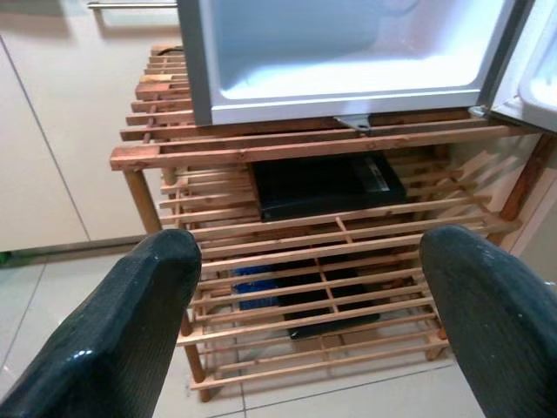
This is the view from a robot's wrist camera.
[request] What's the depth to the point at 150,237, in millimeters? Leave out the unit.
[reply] 86
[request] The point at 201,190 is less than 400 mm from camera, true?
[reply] No.
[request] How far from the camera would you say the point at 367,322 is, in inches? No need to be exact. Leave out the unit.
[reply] 34
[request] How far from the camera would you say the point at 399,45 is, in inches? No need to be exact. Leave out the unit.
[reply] 23
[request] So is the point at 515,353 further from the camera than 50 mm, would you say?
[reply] Yes.
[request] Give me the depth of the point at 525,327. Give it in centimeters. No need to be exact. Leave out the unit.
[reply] 6
